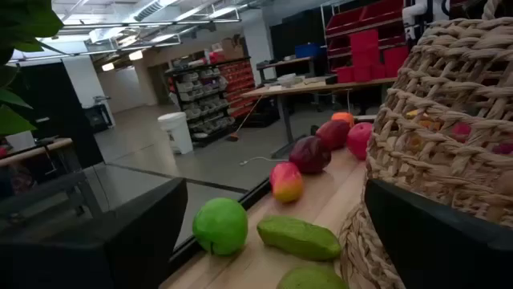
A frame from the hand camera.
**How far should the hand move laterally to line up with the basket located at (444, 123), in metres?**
Maybe 0.12 m to the right.

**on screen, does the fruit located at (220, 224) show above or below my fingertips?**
In the image, the fruit located at (220, 224) is below the fingertips.

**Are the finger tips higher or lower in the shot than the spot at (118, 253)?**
In the shot, the finger tips appear higher than the spot at (118, 253).

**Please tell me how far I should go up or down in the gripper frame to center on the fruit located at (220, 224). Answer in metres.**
Go 0.17 m down.

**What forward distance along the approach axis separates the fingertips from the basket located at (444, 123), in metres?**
0.07 m more.

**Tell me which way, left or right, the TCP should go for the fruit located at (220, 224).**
It's left for the fruit located at (220, 224).

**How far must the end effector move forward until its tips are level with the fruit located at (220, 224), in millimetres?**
About 205 mm.

